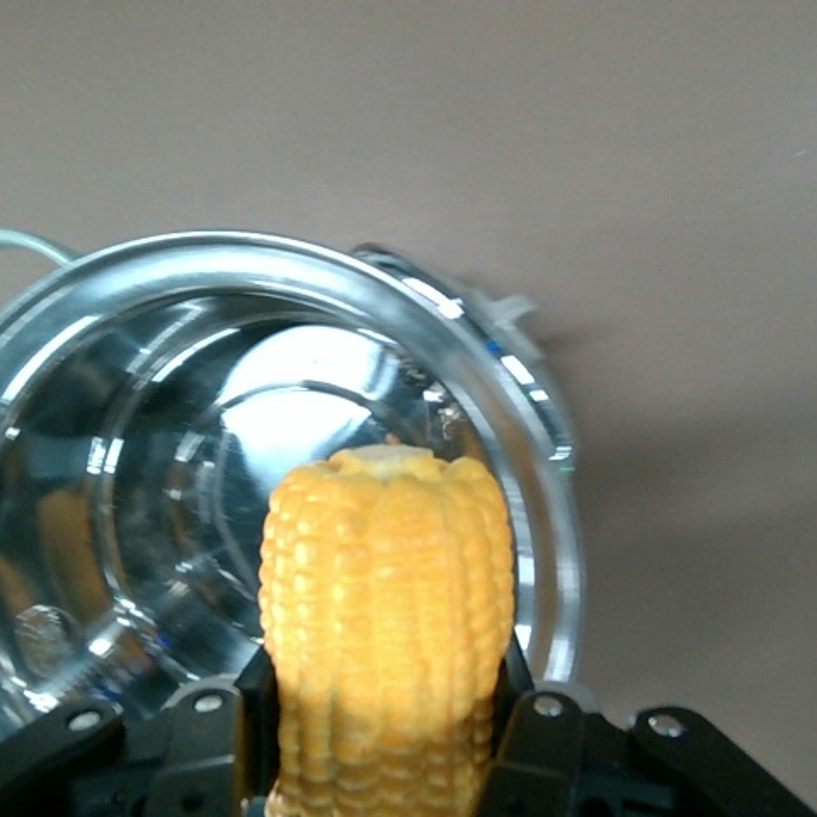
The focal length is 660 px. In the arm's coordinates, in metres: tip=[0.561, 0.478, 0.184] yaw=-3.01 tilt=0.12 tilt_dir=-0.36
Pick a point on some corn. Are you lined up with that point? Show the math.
Corn: pixel (388, 577)
Where the gripper would land: (400, 650)
Gap right in the image ~ 0.005 m
Gap up in the image ~ 0.034 m
Image right, in the arm's axes = (cos(yaw), sin(yaw)) = (cos(-3.01), sin(-3.01)) = (-0.991, -0.131)
Image up, in the arm's axes = (-sin(yaw), cos(yaw)) = (0.131, -0.991)
Move = gap right * image right + gap up * image up = 0.005 * (-0.991, -0.131) + 0.034 * (0.131, -0.991) = (-0.001, -0.034) m
New position = tip + move = (0.561, 0.478) + (-0.001, -0.034) = (0.560, 0.444) m
Length of the move = sqrt((-0.001)**2 + (-0.034)**2) = 0.034 m
Lined up (within 0.02 m)? 0.034 >= 0.02, so no
